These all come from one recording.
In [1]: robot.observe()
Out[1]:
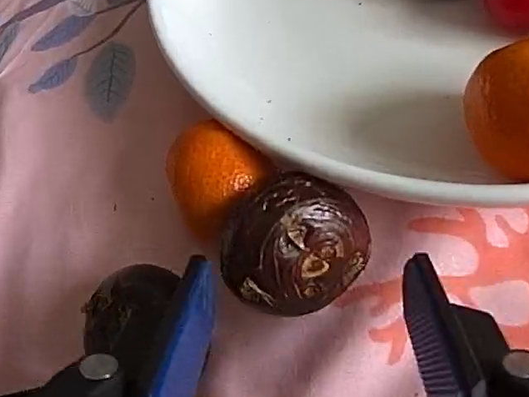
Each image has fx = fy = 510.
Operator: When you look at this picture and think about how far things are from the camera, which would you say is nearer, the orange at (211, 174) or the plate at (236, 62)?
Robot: the orange
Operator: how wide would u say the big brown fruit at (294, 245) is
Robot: 38 millimetres
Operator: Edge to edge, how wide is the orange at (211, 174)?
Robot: 27 millimetres
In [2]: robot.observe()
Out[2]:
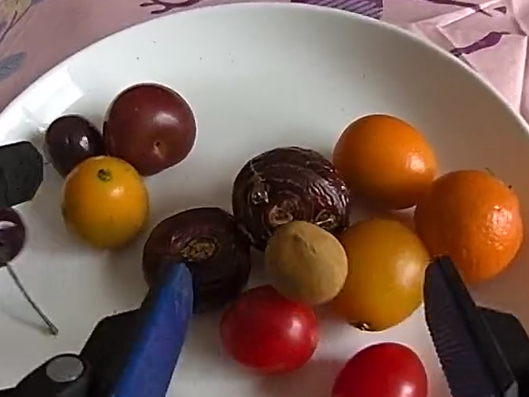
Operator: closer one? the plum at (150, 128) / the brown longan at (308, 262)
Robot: the brown longan
